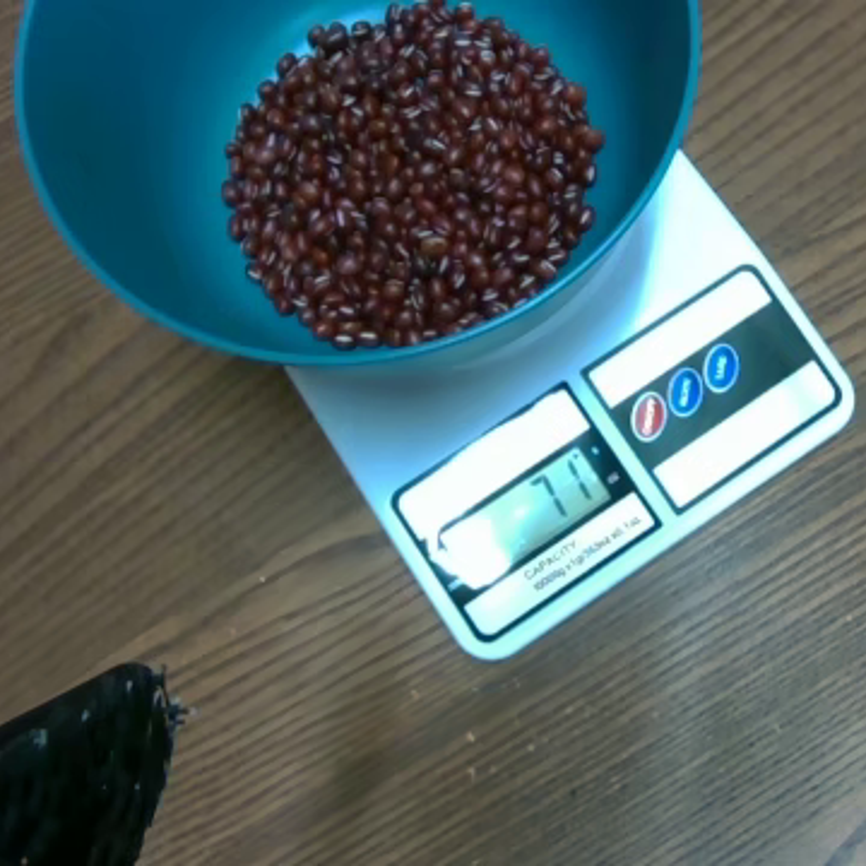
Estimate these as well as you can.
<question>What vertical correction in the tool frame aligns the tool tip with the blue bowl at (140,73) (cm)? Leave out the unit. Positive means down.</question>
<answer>-6.8</answer>
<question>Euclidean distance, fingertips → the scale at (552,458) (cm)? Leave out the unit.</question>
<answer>15.7</answer>
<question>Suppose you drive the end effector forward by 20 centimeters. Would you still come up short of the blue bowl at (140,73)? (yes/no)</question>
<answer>No.</answer>
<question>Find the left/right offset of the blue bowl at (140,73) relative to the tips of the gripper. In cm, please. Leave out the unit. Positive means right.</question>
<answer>-11.7</answer>
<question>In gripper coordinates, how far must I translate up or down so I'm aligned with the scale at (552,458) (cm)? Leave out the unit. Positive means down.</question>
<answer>4.4</answer>
